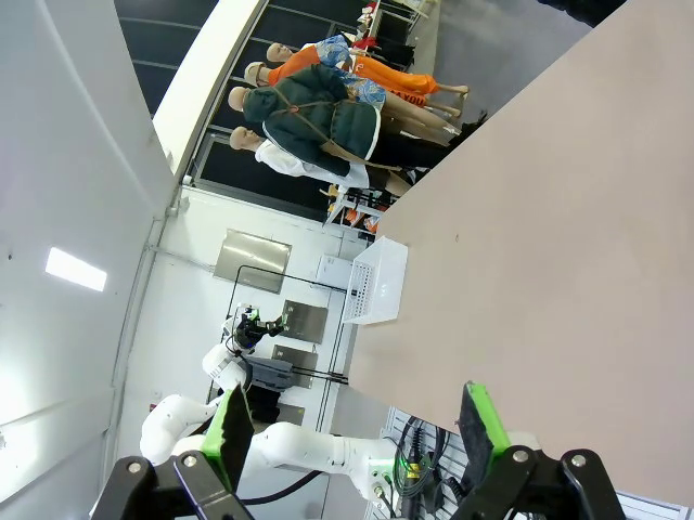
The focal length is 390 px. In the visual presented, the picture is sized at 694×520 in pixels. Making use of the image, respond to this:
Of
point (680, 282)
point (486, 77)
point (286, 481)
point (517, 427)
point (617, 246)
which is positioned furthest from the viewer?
point (286, 481)

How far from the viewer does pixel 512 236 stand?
0.57m

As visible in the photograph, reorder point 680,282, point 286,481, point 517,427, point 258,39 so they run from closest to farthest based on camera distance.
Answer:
point 680,282, point 517,427, point 286,481, point 258,39

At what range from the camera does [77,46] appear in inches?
56.91

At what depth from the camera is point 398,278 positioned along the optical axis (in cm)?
97.7

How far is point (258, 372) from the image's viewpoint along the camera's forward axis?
379.1 cm

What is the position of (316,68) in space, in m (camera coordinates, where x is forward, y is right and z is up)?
(2.070, -0.189, 1.193)

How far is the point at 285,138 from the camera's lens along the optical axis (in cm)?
204.8

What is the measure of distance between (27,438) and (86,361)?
3.281 feet

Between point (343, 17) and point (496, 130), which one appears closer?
point (496, 130)

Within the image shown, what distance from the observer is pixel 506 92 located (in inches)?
88.90

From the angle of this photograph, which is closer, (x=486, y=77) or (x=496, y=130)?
(x=496, y=130)

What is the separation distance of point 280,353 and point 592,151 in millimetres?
3901

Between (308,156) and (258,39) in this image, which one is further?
(258,39)

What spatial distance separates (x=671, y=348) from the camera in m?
0.27

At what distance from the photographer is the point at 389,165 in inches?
88.76

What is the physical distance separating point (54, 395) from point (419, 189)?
8.918 ft

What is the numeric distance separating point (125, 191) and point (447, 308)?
2993 mm

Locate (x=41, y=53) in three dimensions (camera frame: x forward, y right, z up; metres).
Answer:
(1.212, -1.435, 1.033)

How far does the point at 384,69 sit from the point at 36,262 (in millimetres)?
2722

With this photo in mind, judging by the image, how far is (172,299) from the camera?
12.730 ft

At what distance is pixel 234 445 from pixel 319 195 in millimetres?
4421

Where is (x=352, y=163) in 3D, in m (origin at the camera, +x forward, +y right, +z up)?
(2.342, 0.026, 0.680)
